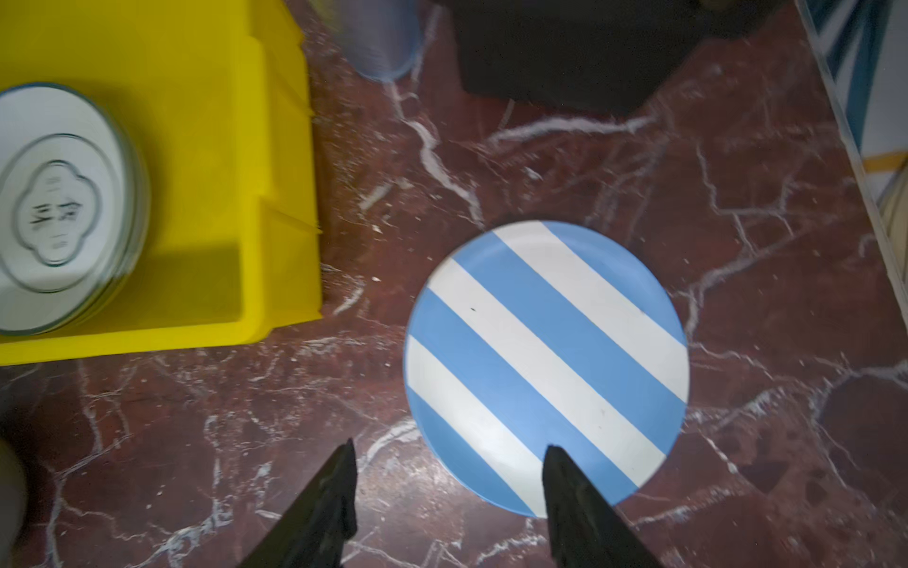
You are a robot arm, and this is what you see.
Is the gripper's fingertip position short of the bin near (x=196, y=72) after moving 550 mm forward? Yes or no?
no
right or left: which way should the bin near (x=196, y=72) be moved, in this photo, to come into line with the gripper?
right
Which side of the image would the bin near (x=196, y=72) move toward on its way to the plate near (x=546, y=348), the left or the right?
right
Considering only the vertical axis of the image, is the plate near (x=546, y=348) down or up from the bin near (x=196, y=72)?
down
